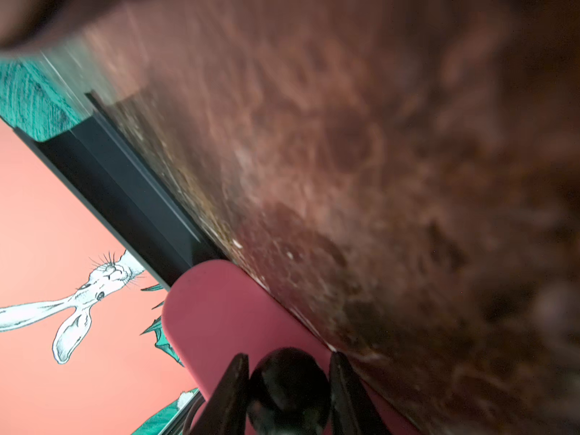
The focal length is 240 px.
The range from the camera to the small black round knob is 79 millimeters.
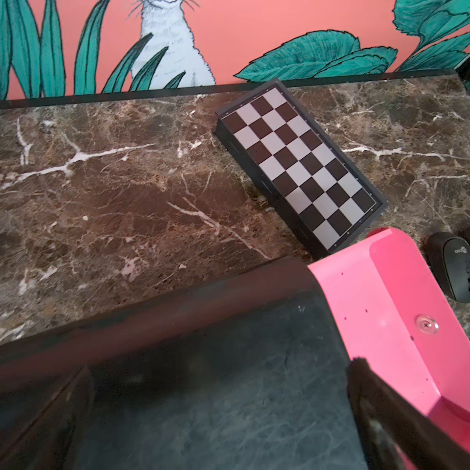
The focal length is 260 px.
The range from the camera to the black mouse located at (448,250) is 376 millimeters.
